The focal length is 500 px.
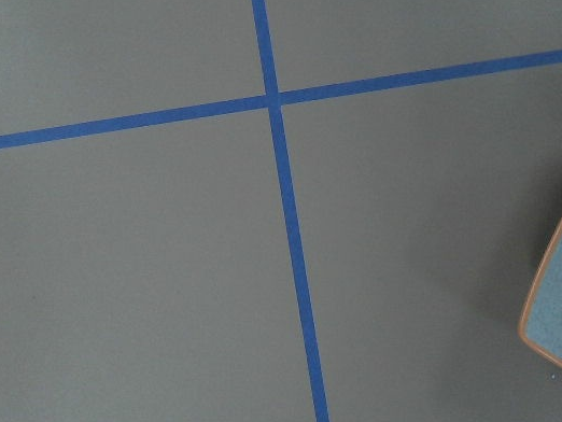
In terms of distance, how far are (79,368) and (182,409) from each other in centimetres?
8.6

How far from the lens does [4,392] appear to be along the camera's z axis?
14.91 inches

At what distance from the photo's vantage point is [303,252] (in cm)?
38.6

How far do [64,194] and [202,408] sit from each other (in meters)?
0.197

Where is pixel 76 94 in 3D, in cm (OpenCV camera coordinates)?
(-15.7, -9.0, 38.3)

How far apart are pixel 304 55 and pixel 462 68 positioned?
0.123 metres

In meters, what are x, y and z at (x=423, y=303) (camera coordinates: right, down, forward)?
(0.110, 0.071, 0.388)

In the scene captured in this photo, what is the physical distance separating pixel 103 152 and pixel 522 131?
12.74 inches

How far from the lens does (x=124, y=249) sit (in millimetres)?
382

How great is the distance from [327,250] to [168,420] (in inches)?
7.10

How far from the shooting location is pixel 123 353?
0.381 meters

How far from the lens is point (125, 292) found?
0.382 m

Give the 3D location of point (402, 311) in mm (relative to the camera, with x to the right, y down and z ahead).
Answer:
(93, 78, 387)

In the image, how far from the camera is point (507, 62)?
0.392 metres

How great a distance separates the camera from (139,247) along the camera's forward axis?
1.255 feet

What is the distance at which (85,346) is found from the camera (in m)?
0.381

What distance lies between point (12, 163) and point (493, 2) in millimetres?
392

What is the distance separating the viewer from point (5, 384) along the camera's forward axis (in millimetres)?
379
